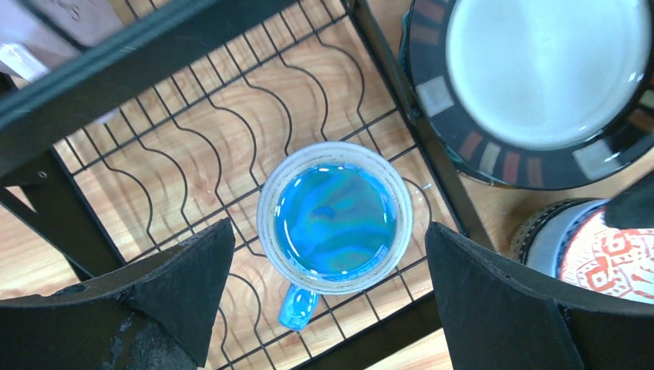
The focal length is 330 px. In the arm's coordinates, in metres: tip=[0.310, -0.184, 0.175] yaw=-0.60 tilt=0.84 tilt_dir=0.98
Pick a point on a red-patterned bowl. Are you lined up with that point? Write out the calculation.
Red-patterned bowl: pixel (609, 247)
Spot straight below the gripper: (330, 218)
Error right in the image ≈ 0.206 m
Error up in the image ≈ -0.029 m
Image right, in the arm's axes = (cos(yaw), sin(yaw)) = (cos(-0.60), sin(-0.60)) = (0.825, -0.565)
Image up, in the arm's axes = (-sin(yaw), cos(yaw)) = (0.565, 0.825)
Move = error right * image right + error up * image up = 0.206 * (0.825, -0.565) + (-0.029) * (0.565, 0.825) = (0.154, -0.140) m
Target = tip + move = (0.310, -0.184) + (0.154, -0.140) = (0.464, -0.324) m
Distance to move = sqrt(0.154^2 + (-0.140)^2) = 0.208 m
Lined up (within 0.02 m)? 0.208 >= 0.02, so no
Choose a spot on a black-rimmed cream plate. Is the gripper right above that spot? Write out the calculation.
Black-rimmed cream plate: pixel (540, 85)
Spot straight below the gripper: (330, 218)
Error right in the image ≈ 0.166 m
Error up in the image ≈ 0.097 m
Image right, in the arm's axes = (cos(yaw), sin(yaw)) = (cos(-0.60), sin(-0.60)) = (0.825, -0.565)
Image up, in the arm's axes = (-sin(yaw), cos(yaw)) = (0.565, 0.825)
Move = error right * image right + error up * image up = 0.166 * (0.825, -0.565) + 0.097 * (0.565, 0.825) = (0.192, -0.014) m
Target = tip + move = (0.310, -0.184) + (0.192, -0.014) = (0.502, -0.198) m
Distance to move = sqrt(0.192^2 + (-0.014)^2) = 0.193 m
Lined up (within 0.02 m)? 0.193 >= 0.02, so no
